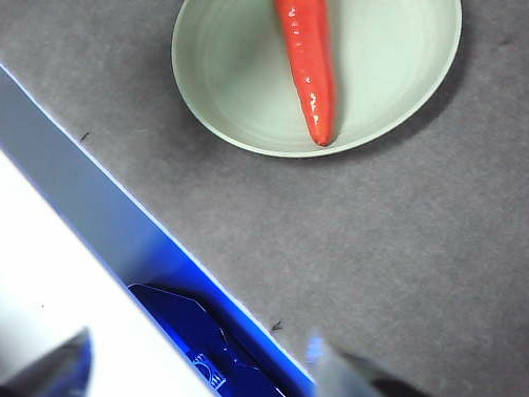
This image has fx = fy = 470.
* **the plate at column 395, row 46 L/R of the jaws:** Right.
* **tool tip to the carrot at column 303, row 18 along axis:** 9.8 inches.
* **the plate at column 395, row 46 forward distance from tips along the tool axis:** 9.8 inches.
* **required lateral move for the carrot at column 303, row 18:** Right.
* **Hand cam up/down from the gripper's centerline for the plate at column 395, row 46:** Up.
